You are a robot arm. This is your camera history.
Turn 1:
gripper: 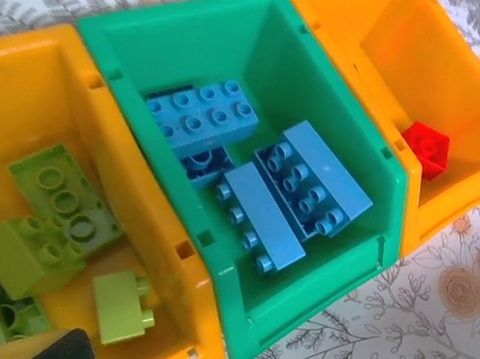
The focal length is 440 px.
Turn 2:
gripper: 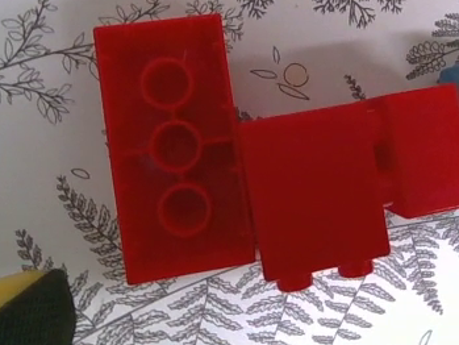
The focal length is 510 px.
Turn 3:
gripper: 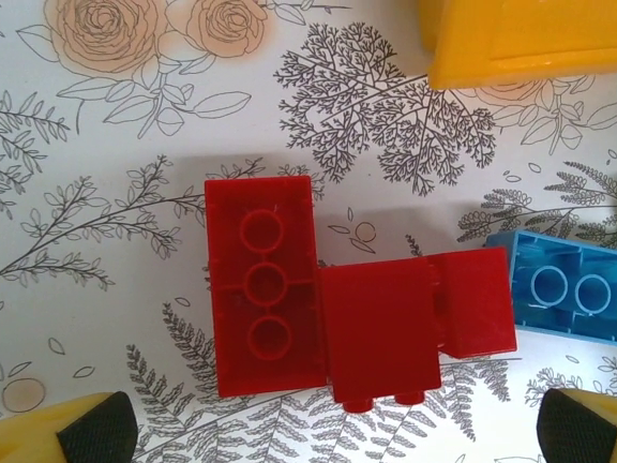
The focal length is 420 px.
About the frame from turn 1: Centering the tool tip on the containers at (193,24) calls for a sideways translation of 6.0 cm to the left.
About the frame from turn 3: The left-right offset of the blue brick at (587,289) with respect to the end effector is 8.6 cm to the right.
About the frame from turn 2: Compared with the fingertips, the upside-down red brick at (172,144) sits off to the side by 3.3 cm to the left.
